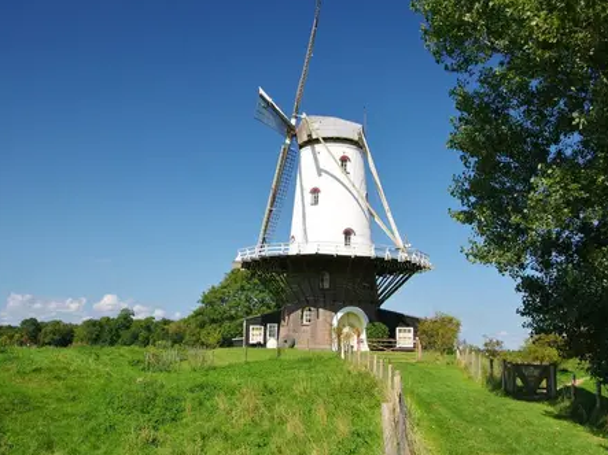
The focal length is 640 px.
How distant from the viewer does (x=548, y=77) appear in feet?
47.9

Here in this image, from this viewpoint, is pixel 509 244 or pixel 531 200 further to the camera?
pixel 509 244

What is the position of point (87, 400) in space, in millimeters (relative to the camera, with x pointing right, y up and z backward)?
(-7062, -5652, -20930)

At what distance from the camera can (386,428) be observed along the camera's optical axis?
8554mm

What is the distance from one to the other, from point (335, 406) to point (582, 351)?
7.59m

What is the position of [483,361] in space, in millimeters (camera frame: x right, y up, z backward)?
(6953, -5175, -25133)

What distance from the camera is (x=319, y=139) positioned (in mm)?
41225

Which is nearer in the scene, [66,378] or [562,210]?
[562,210]

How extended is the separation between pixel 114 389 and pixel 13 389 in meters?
3.27

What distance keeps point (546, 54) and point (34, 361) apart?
21.3 m

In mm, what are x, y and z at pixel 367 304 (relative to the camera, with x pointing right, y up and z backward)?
(3866, -4752, -39653)

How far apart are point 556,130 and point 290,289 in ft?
81.2

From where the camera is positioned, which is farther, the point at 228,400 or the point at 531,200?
the point at 228,400

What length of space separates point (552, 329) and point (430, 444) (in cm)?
715

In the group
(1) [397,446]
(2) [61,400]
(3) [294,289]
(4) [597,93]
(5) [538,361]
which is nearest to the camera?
(1) [397,446]

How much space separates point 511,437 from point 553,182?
581 centimetres

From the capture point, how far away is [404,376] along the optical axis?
23.1 meters

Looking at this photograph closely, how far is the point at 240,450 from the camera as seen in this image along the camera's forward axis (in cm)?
1598

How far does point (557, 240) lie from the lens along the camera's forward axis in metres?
17.6

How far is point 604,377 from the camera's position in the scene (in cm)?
1871

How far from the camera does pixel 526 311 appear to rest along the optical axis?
19398mm

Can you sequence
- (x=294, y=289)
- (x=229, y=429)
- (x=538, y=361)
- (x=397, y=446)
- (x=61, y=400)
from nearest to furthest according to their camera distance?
(x=397, y=446), (x=229, y=429), (x=61, y=400), (x=538, y=361), (x=294, y=289)

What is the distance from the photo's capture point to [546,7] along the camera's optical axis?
12416 millimetres
